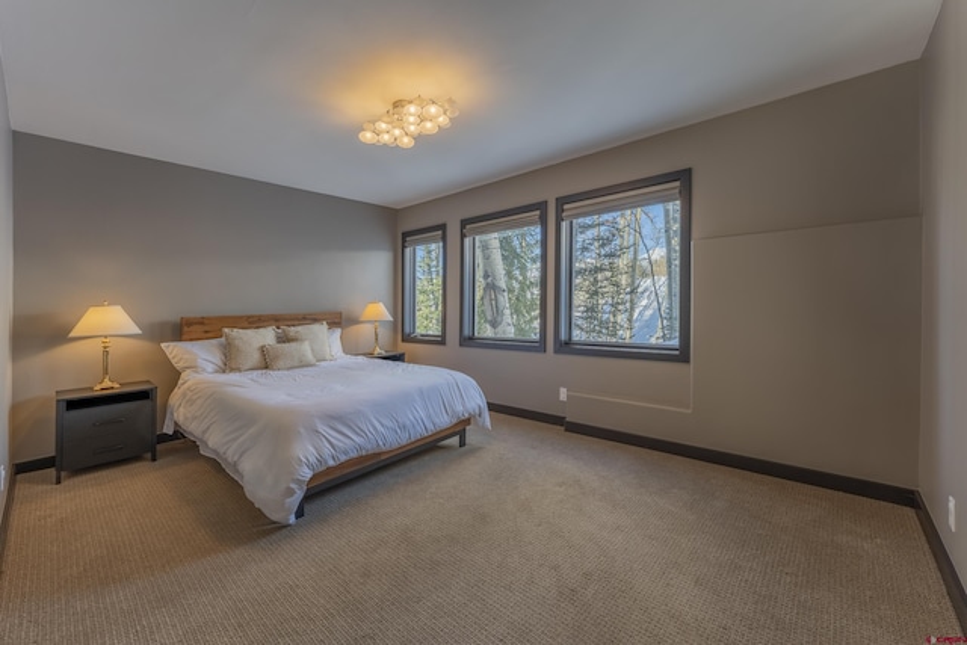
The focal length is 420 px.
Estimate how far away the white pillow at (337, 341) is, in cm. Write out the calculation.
Opposite edges: (334, 327), (337, 358)
Actual span ≈ 33.8 cm
Apparent span = √((337 − 334)² + (358 − 327)²) = 31 px
Distance = focal length × actual span ÷ apparent span = 420 × 33.8 ÷ 31 = 457.9 cm
